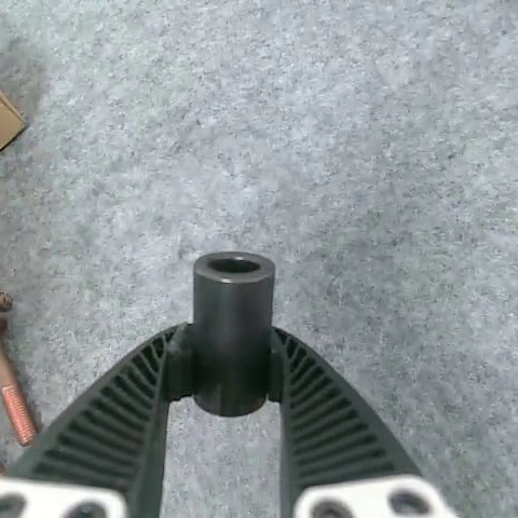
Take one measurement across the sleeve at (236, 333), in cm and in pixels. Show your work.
Real size ≈ 1.8 cm
Opposite edges: (194, 333), (268, 334)
Size in pixels = √((268 − 194)² + (334 − 333)²) = 74 px
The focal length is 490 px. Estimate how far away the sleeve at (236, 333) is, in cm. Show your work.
Depth = focal length × real size / size in pixels = 490 × 1.8 / 74 = 11.9 cm
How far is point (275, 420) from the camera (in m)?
0.218
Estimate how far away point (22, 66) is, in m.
0.347
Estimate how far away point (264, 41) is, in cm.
30.6
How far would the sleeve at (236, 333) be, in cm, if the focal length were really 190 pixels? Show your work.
Depth = focal length × real size / size in pixels = 190 × 1.8 / 74 = 4.6 cm
